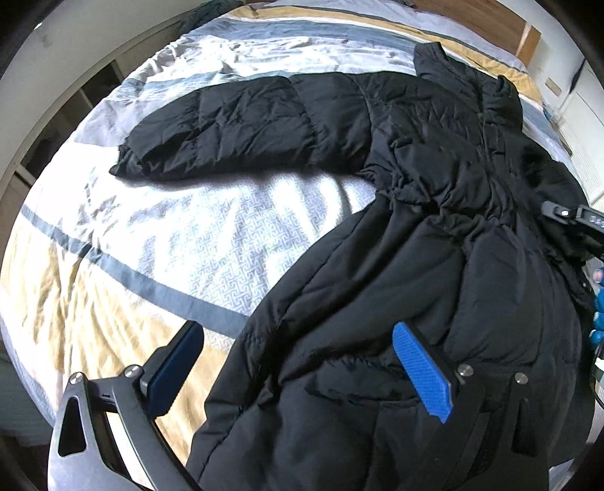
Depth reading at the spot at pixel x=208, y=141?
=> I'd say 22.5 centimetres.
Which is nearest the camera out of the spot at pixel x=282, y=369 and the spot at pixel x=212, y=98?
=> The spot at pixel x=282, y=369 is nearer.
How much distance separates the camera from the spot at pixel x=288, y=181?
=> It's roughly 23.7 centimetres from the lens.
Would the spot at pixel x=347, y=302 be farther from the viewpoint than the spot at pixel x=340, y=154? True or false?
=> False.
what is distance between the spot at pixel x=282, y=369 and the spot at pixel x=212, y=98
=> ~33.5 centimetres
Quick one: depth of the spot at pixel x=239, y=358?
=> I'd estimate 14.8 centimetres.
